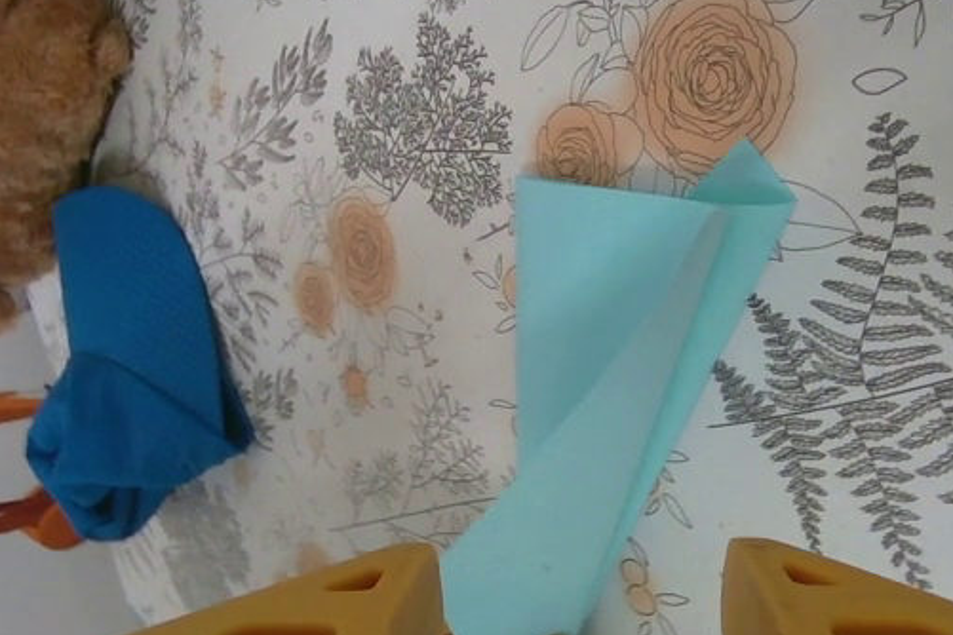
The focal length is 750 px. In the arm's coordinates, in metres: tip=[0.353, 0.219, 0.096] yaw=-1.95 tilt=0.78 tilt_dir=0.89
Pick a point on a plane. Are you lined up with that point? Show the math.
Plane: pixel (624, 346)
Spot straight below the gripper: (856, 402)
Offset right in the picture ~ -0.052 m
Offset up in the picture ~ 0.003 m
Picture right, in the arm's axes = (cos(yaw), sin(yaw)) = (cos(-1.95), sin(-1.95)) = (-0.370, -0.929)
Picture up, in the arm's axes = (-sin(yaw), cos(yaw)) = (0.929, -0.370)
Move = offset right * picture right + offset up * picture up = -0.052 * (-0.370, -0.929) + 0.003 * (0.929, -0.370) = (0.022, 0.047) m
Goal = tip + move = (0.353, 0.219) + (0.022, 0.047) = (0.375, 0.266) m
Distance to move = sqrt(0.022**2 + 0.047**2) = 0.052 m
Lined up (within 0.02 m)? 0.052 >= 0.02, so no
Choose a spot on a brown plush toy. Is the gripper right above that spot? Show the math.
Brown plush toy: pixel (35, 63)
Spot straight below the gripper: (856, 402)
Offset right in the picture ~ -0.355 m
Offset up in the picture ~ 0.079 m
Picture right, in the arm's axes = (cos(yaw), sin(yaw)) = (cos(-1.95), sin(-1.95)) = (-0.370, -0.929)
Picture up, in the arm's axes = (-sin(yaw), cos(yaw)) = (0.929, -0.370)
Move = offset right * picture right + offset up * picture up = -0.355 * (-0.370, -0.929) + 0.079 * (0.929, -0.370) = (0.205, 0.301) m
Goal = tip + move = (0.353, 0.219) + (0.205, 0.301) = (0.558, 0.520) m
Distance to move = sqrt(0.205**2 + 0.301**2) = 0.364 m
Lined up (within 0.02 m)? 0.364 >= 0.02, so no
